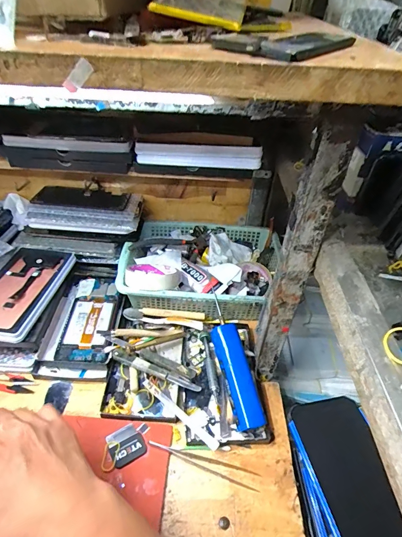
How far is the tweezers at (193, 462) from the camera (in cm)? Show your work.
Edges: (151, 446), (253, 487)
Actual size across the line of sight ~ 13.1 cm
Size in the image = sqrt((253 - 151)**2 + (487 - 446)**2) = 110 px
Focal length ~ 340 px
Depth = focal length * actual size / size in the image = 340 * 13.1 / 110 = 40.5 cm
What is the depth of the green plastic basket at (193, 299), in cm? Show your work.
Edges: (116, 287), (264, 297)
Actual size across the line of sight ~ 26.6 cm
Size in the image = sqrt((264 - 116)**2 + (297 - 287)**2) = 148 px
Depth = focal length * actual size / size in the image = 340 * 26.6 / 148 = 61.1 cm
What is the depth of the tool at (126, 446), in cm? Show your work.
Edges: (126, 424), (126, 466)
Actual size across the line of sight ~ 5.0 cm
Size in the image = 466 - 424 = 42 px
Depth = focal length * actual size / size in the image = 340 * 5.0 / 42 = 40.5 cm
